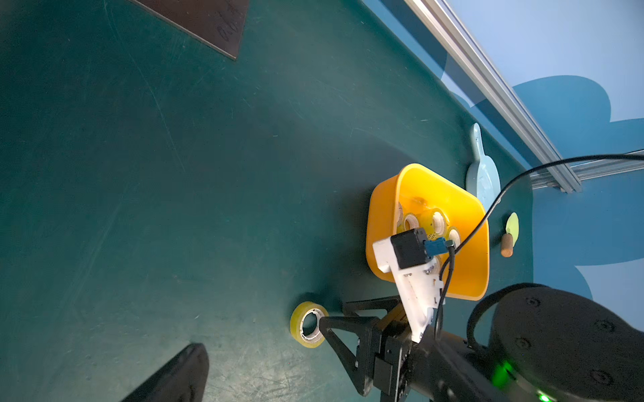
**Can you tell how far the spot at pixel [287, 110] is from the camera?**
28.6 centimeters

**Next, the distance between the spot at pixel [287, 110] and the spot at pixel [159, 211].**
17.9 centimeters

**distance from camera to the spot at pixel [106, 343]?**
18.1 centimeters

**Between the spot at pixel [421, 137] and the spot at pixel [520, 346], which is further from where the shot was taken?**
the spot at pixel [421, 137]

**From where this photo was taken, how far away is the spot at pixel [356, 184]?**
33.2 centimeters

